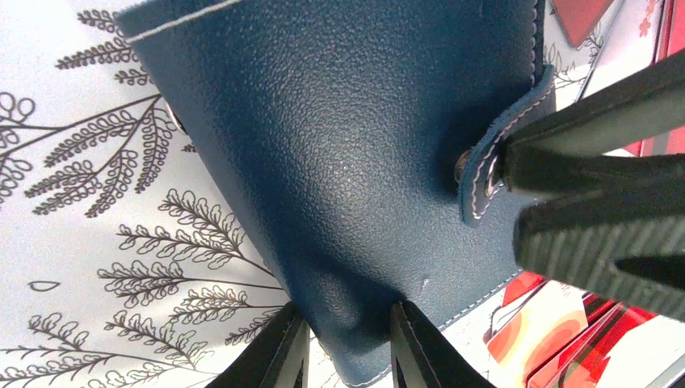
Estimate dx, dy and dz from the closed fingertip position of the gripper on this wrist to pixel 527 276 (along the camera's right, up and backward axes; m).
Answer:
(0.074, 0.000, -0.049)

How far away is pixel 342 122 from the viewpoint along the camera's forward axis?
0.064 m

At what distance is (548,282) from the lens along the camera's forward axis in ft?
0.500

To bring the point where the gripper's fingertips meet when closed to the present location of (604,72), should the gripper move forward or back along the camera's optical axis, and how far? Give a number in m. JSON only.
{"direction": "forward", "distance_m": 0.019}

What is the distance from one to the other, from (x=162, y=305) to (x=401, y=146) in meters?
0.063

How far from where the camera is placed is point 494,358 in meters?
0.157

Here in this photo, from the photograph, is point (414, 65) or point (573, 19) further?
point (573, 19)

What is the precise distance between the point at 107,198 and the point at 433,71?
6.7 cm

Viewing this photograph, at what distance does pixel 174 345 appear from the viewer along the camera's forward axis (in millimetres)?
83

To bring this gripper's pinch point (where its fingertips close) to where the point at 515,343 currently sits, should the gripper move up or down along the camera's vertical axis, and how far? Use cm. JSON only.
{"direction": "down", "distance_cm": 3.5}

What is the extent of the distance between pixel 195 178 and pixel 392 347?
0.066 metres

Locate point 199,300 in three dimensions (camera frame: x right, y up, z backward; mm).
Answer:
(-34, -25, -81)

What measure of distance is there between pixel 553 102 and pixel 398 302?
0.063 m

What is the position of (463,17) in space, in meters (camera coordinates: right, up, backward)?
(0.023, 0.035, -0.068)

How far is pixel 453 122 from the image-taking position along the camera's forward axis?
3.01 inches

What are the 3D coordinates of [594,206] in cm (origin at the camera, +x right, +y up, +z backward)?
(4.1, -0.2, -5.7)

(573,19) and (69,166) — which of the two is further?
(573,19)

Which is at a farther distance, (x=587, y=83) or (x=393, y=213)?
(x=587, y=83)

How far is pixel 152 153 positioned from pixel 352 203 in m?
0.039

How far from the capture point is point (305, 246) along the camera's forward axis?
0.235 feet

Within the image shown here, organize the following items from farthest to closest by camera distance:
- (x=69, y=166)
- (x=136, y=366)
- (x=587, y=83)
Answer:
(x=587, y=83)
(x=136, y=366)
(x=69, y=166)

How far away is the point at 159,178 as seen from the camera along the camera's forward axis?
0.067m

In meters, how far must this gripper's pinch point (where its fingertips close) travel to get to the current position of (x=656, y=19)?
0.138

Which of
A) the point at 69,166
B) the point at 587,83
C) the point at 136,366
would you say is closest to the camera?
the point at 69,166

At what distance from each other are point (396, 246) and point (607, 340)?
222mm

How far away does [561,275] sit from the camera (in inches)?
2.58

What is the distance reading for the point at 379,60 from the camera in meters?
0.063
